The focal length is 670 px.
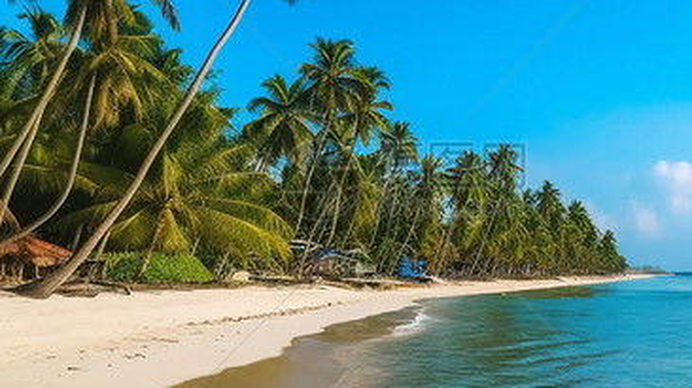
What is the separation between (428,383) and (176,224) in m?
17.9

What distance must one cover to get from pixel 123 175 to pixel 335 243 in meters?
24.3

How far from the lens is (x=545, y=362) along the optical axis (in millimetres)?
14226

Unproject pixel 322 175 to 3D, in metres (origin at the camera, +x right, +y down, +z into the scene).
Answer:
(-1.40, -1.31, 46.47)

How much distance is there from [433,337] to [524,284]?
58.5m

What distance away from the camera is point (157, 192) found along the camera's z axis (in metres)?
26.8

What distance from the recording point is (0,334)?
1254 centimetres

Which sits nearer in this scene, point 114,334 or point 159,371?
point 159,371

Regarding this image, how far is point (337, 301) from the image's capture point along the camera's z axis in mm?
32322

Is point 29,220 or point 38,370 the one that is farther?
point 29,220

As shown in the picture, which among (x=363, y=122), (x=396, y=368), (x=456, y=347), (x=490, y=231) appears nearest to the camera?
(x=396, y=368)

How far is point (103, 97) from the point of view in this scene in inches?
899

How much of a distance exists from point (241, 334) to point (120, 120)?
1494cm

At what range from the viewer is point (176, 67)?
3251cm

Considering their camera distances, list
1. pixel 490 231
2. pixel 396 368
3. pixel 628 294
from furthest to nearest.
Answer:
pixel 490 231 > pixel 628 294 > pixel 396 368

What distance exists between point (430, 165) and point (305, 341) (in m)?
39.5

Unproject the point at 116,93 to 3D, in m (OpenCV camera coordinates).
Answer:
(-7.51, -3.34, 23.03)

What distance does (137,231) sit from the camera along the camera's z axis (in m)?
27.0

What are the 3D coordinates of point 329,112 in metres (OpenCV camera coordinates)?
(-0.72, -4.56, 37.65)

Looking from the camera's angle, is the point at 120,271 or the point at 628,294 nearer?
the point at 120,271

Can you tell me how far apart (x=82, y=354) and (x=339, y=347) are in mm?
6079

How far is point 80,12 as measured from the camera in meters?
20.2

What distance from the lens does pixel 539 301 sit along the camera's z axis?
43.3 m
